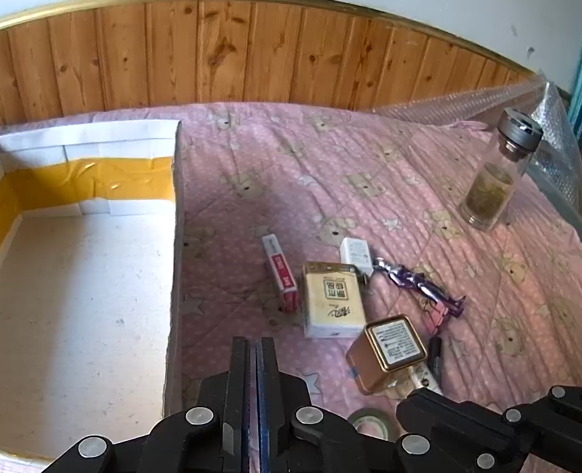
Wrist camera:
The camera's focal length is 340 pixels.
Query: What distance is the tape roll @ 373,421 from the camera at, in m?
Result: Looks like 0.252 m.
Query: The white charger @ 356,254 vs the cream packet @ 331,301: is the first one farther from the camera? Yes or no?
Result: yes
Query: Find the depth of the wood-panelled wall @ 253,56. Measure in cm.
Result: The depth is 57.2 cm.
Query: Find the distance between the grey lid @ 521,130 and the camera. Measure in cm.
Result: Its depth is about 37.1 cm.
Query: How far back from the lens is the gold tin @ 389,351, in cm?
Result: I'd say 25.3 cm.
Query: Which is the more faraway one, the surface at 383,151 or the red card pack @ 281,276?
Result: The surface at 383,151 is more distant.
